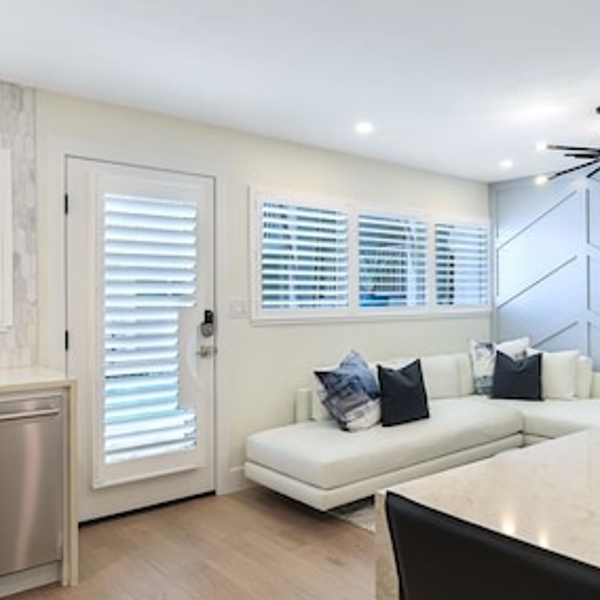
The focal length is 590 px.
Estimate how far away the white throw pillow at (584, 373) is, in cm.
500.4
